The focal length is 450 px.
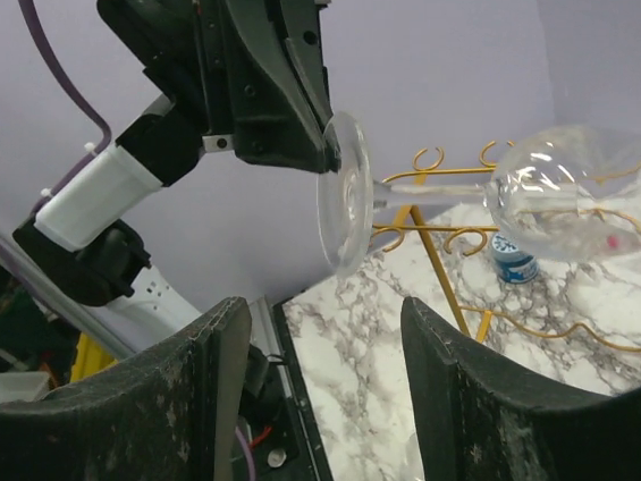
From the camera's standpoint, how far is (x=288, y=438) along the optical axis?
686 mm

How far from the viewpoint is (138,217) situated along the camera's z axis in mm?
820

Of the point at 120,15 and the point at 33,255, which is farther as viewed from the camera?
the point at 33,255

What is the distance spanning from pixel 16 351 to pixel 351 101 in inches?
96.05

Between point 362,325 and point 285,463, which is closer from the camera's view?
point 285,463

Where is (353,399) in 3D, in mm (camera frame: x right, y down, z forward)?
(52, 250, 690)

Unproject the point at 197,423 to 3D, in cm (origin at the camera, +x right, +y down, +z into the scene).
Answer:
(-2.6, 3.8, 9.3)

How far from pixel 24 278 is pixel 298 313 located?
477 mm

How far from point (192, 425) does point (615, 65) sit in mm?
894

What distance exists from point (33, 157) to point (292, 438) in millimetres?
591

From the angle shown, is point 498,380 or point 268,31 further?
point 268,31

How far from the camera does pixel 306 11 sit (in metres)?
0.24

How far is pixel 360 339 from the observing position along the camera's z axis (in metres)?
0.78

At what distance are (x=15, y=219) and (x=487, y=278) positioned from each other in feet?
2.59

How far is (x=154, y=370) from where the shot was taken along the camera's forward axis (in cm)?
8.5

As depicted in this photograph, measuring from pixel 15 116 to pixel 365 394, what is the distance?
26.39 inches

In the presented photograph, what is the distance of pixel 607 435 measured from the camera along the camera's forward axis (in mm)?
36

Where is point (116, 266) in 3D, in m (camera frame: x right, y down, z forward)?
(-0.239, 0.030, 0.529)

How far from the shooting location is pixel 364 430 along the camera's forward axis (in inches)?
25.24

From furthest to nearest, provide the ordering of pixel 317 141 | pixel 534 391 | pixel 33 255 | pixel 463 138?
1. pixel 463 138
2. pixel 33 255
3. pixel 317 141
4. pixel 534 391

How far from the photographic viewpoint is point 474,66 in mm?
846

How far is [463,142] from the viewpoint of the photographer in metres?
0.92

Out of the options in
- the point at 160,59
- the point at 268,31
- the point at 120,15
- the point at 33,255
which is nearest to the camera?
the point at 268,31
